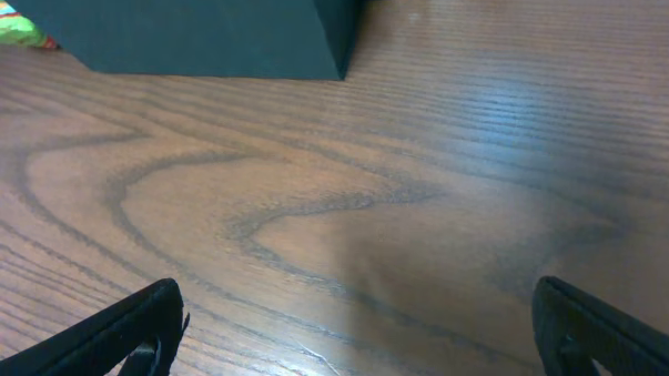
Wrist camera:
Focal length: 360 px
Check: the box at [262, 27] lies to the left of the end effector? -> Yes
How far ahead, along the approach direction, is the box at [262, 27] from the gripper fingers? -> Along where the gripper points, the separation between its tips and the box at [262, 27] is 0.14 m.
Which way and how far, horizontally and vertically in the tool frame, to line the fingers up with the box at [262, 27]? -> Aligning the claw with the box at [262, 27] in the gripper's frame takes 0.05 m left and 0.06 m up.
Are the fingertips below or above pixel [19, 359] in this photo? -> In the photo, the fingertips are above pixel [19, 359].
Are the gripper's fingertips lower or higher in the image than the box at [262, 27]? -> In the image, the gripper's fingertips appear lower than the box at [262, 27].
